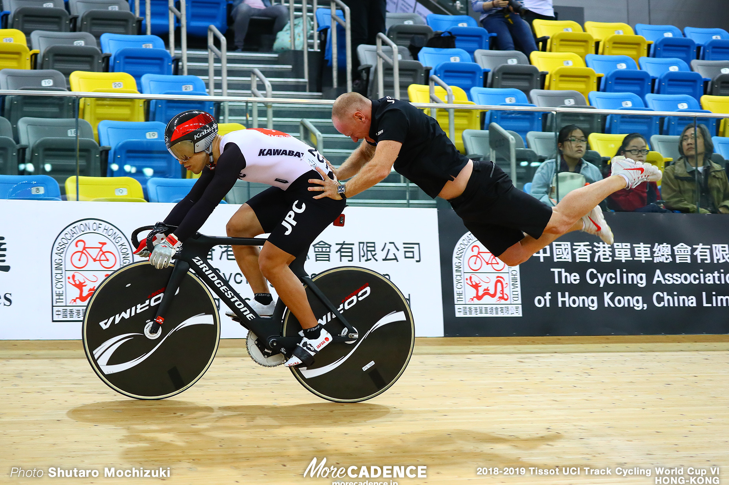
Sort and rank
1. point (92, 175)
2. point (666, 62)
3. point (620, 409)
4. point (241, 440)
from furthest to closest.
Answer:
1. point (666, 62)
2. point (92, 175)
3. point (620, 409)
4. point (241, 440)

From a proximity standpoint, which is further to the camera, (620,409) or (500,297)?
(500,297)

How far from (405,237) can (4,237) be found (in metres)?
3.21

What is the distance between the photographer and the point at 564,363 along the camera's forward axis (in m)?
5.30

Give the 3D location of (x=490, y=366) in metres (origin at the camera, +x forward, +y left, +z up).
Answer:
(5.11, -0.88, -0.87)

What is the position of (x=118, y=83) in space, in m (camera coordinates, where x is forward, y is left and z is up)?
(7.59, 2.56, 1.65)

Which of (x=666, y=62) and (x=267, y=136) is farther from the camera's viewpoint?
(x=666, y=62)

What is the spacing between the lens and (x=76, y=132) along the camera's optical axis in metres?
5.88

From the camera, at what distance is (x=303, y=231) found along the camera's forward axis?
11.9 feet

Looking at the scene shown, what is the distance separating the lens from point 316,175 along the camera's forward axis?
3.68 m

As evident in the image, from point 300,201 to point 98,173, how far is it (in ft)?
9.43

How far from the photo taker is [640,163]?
436cm

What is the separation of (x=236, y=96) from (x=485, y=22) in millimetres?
4313

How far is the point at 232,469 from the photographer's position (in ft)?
8.91

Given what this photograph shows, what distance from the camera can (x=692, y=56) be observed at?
1207 cm

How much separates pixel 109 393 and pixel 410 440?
181 cm

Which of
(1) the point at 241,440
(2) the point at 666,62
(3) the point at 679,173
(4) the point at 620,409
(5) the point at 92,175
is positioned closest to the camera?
(1) the point at 241,440

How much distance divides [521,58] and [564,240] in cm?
438

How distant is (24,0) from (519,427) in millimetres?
8909

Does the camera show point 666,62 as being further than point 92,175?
Yes

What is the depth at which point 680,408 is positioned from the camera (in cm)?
383

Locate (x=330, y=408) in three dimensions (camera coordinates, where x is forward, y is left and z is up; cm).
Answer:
(380, 18, -87)

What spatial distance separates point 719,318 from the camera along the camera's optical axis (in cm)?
679
